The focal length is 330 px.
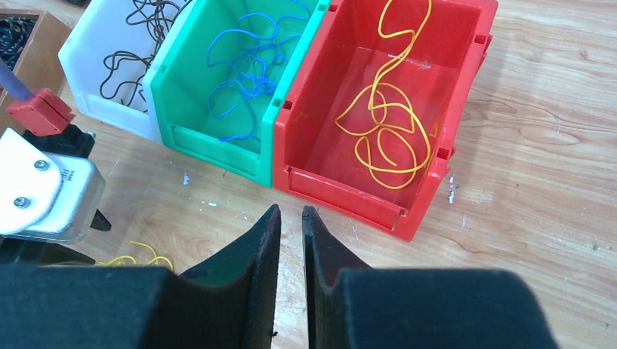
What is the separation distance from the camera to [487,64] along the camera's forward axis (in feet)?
0.978

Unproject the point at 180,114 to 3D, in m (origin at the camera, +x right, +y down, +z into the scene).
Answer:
(-0.120, -0.057, 0.302)

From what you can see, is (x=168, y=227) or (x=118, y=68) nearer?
(x=168, y=227)

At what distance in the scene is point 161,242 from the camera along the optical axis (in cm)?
31.9

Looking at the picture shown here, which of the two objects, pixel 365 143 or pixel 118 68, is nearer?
pixel 365 143

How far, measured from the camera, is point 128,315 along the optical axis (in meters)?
0.030

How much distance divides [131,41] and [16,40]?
13.8 centimetres

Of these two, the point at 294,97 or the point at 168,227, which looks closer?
the point at 294,97

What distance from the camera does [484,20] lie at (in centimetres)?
22.7

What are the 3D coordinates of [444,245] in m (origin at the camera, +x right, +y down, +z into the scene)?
(0.111, 0.058, 0.265)

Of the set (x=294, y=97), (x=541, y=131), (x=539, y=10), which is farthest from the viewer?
(x=539, y=10)

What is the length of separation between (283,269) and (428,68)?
0.229 meters

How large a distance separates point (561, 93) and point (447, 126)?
14.8 centimetres

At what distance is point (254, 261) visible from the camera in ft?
0.274

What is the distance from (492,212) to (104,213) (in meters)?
0.375

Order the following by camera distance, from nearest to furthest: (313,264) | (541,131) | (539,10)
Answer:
(313,264)
(541,131)
(539,10)

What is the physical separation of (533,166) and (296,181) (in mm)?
196

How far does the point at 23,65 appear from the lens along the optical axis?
1.202ft

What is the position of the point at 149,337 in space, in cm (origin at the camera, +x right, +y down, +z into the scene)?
(-1.6, 1.6, 3.2)

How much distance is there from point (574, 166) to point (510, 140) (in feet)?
0.164

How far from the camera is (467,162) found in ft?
0.914

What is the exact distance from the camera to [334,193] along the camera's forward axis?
253 millimetres

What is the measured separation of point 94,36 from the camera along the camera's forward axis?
322mm
